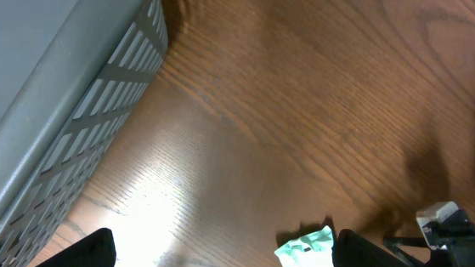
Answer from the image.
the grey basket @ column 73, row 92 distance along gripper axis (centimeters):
4
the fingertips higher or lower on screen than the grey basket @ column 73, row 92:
lower
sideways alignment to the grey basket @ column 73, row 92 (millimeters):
left 60
